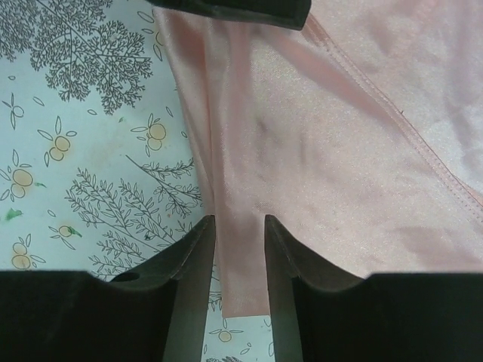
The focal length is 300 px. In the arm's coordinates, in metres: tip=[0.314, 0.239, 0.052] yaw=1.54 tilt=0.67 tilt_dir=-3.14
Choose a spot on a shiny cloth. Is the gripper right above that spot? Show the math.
Shiny cloth: pixel (339, 127)
Going straight down, the gripper lands at: (241, 202)
Error right in the picture ≈ 0.059 m
Error up in the picture ≈ 0.047 m
Picture right, in the arm's axes = (cos(yaw), sin(yaw)) = (cos(1.54), sin(1.54)) = (0.031, 1.000)
Picture up, in the arm's axes = (-sin(yaw), cos(yaw)) = (-1.000, 0.031)
Move = error right × picture right + error up × picture up = 0.059 × (0.031, 1.000) + 0.047 × (-1.000, 0.031) = (-0.045, 0.060) m
Target = tip + move = (0.314, 0.239) + (-0.045, 0.060) = (0.269, 0.299) m
Length of the move = √((-0.045)² + 0.060²) = 0.075 m
Lined up (within 0.02 m)? 0.075 ≥ 0.02, so no
